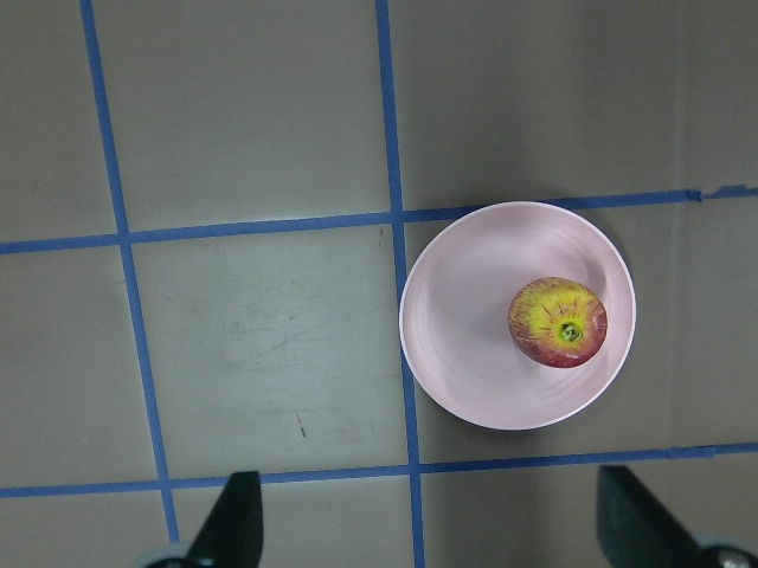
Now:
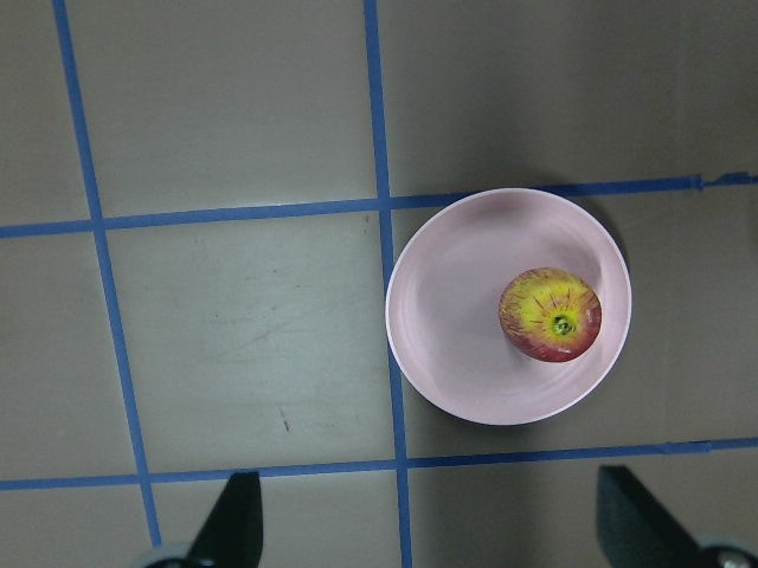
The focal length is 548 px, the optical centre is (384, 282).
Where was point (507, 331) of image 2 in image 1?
[517, 338]
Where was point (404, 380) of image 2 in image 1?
[417, 387]
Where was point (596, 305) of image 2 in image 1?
[601, 313]
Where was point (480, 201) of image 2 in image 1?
[489, 214]
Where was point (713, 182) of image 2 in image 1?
[712, 195]
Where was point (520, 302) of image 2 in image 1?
[529, 310]
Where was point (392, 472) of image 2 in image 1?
[405, 477]
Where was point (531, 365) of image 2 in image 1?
[540, 371]
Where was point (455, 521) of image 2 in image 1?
[467, 525]
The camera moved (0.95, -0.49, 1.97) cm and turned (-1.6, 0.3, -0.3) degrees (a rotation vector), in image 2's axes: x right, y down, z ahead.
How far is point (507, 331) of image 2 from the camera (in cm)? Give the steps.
Match in image 1: (517, 338)
Lens distortion: small
Without the rotation = (517, 338) rotated by (1.6, -0.3, 0.3) degrees = (513, 323)
Parallax in y = 323 - 331 = -8 px, too small to triangulate
Depth by eye ≈ 42.2 cm
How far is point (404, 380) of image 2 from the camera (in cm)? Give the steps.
Match in image 1: (417, 387)
Lens distortion: small
Without the rotation = (417, 387) rotated by (1.6, -0.3, 0.3) degrees = (413, 371)
Parallax in x = 413 - 404 = 9 px, too small to triangulate
Depth by eye ≈ 48.9 cm
